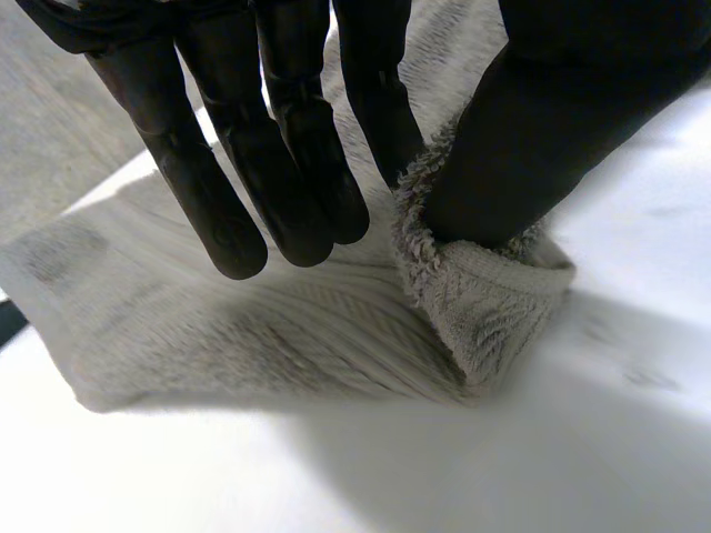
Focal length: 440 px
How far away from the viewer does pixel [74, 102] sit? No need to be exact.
About 570 mm
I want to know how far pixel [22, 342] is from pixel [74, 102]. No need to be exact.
About 440 mm
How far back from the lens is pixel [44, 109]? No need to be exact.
About 552 mm
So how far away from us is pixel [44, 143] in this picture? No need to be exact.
About 560 mm
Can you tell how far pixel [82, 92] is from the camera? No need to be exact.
About 573 mm
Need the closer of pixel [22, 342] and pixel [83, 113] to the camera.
Pixel [22, 342]
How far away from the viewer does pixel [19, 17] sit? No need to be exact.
About 520 mm
